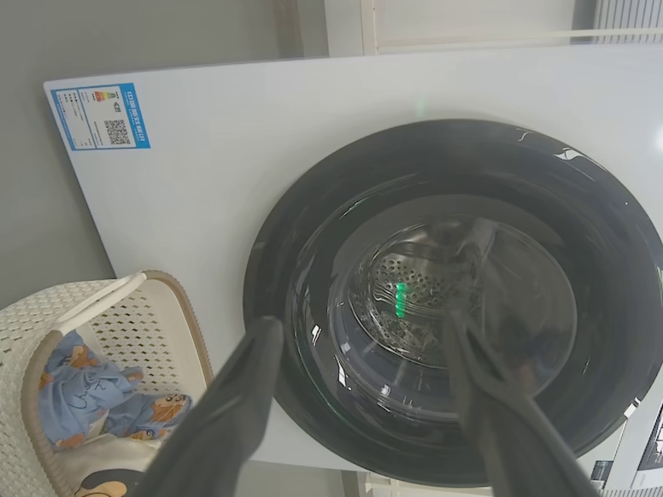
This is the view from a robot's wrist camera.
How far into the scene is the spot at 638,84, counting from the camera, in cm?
roughly 35.3 centimetres

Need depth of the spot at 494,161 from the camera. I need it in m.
roughly 0.389 metres

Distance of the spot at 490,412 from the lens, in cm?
roughly 7.3 centimetres

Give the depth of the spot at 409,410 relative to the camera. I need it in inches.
roughly 22.2 inches

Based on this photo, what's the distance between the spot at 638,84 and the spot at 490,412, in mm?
roughly 412 millimetres

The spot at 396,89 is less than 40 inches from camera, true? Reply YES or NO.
YES

